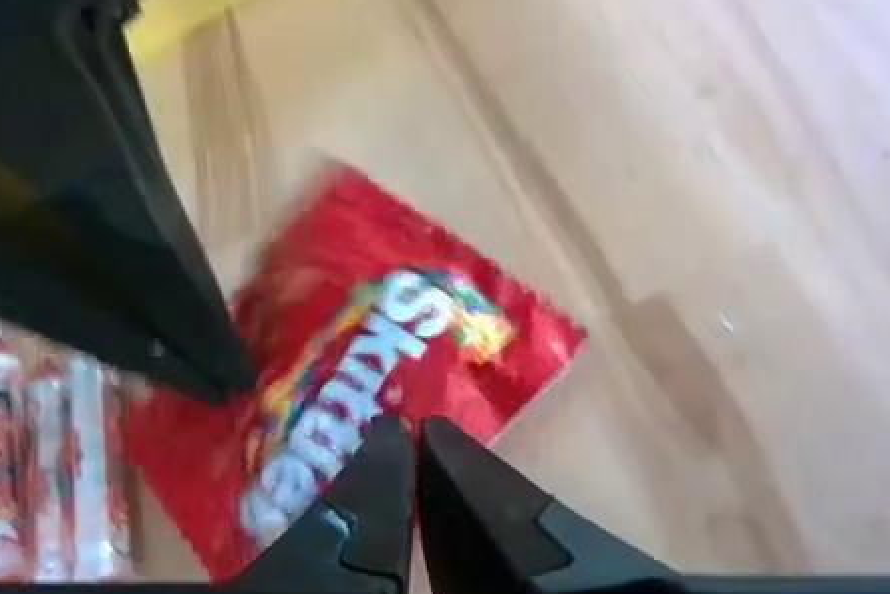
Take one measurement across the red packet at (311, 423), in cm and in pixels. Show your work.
Real size ≈ 7.8 cm
Edges: (196, 553), (469, 248)
Size in the image = √((469 - 196)² + (553 - 248)²) = 409 px
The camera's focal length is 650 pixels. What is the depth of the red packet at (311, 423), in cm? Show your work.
Depth = focal length × real size / size in the image = 650 × 7.8 / 409 = 12.4 cm
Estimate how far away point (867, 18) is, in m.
0.134
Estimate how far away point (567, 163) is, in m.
0.148
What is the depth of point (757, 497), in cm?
11.1
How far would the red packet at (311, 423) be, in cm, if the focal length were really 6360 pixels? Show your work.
Depth = focal length × real size / size in the image = 6360 × 7.8 / 409 = 121.3 cm
